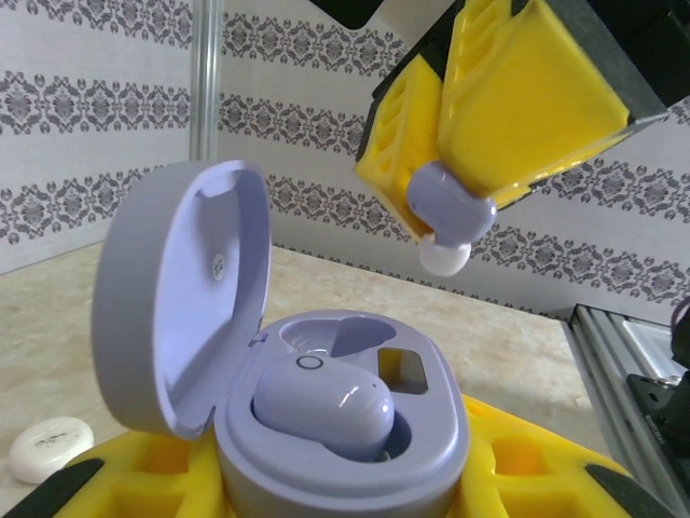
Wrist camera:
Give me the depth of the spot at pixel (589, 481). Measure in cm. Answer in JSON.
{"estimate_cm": 5.8}
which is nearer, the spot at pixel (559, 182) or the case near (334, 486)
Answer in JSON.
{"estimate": "case near (334, 486)"}
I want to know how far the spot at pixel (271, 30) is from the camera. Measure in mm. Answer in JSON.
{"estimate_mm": 730}
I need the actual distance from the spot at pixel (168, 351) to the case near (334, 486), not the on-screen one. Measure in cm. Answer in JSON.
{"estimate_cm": 3.3}
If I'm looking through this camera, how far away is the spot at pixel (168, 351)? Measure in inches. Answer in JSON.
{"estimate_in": 2.6}
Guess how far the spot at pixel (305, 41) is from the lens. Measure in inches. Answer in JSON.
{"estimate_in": 28.3}
